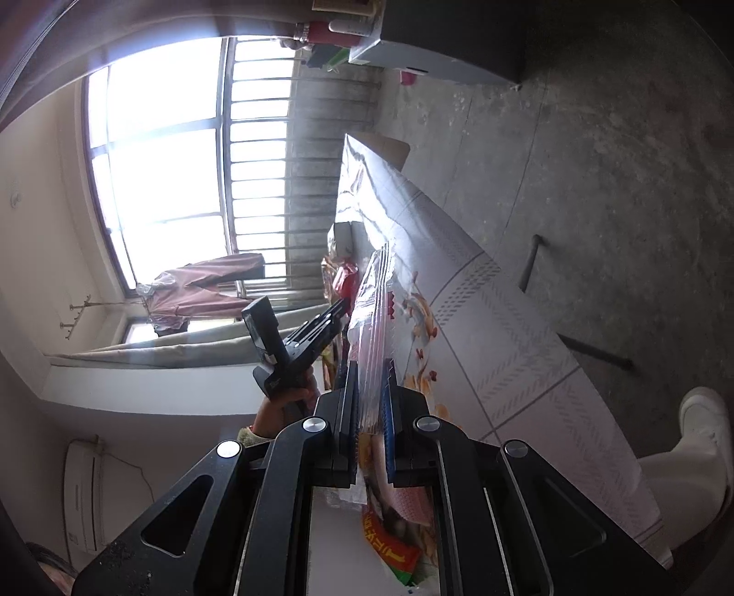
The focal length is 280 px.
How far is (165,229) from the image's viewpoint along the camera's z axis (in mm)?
1757

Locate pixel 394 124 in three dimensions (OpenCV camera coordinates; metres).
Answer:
(0.105, -0.963, 1.314)

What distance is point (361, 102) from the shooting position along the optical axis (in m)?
1.58

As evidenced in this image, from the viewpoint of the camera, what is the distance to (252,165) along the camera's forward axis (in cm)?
168.2

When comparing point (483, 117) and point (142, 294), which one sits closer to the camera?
point (483, 117)

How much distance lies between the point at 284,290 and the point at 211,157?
1309 millimetres

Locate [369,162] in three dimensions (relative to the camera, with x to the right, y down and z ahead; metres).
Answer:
(-0.008, -0.189, 0.348)

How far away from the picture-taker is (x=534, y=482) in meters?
0.06

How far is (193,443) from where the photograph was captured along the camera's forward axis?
102.3 cm

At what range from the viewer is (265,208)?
1947mm

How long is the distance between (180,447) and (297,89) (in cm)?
218.5

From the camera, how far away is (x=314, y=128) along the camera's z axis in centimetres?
164.3

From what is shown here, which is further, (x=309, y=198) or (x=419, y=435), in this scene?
(x=309, y=198)

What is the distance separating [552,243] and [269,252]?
6.980 ft

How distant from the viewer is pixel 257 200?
6.171 feet

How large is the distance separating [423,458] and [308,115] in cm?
203.2

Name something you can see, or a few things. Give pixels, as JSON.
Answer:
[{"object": "clear bag", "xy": [374, 321]}, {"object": "white shoe", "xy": [704, 413]}]

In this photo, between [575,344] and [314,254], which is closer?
[575,344]
